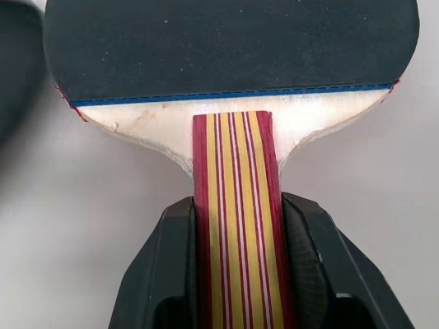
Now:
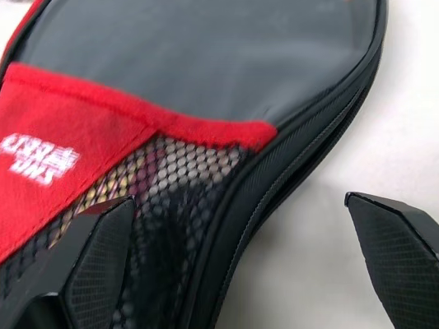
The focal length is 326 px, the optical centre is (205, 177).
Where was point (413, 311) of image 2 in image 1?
on the gripper
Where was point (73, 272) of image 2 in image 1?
on the gripper
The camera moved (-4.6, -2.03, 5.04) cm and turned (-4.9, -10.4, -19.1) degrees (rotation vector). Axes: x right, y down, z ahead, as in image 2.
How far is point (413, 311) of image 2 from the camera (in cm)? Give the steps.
Same point in image 1: it moves with the camera, so can't triangulate
Depth ~ 7.0 cm
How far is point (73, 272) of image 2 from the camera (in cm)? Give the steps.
Same point in image 1: it moves with the camera, so can't triangulate
Depth ~ 6.1 cm
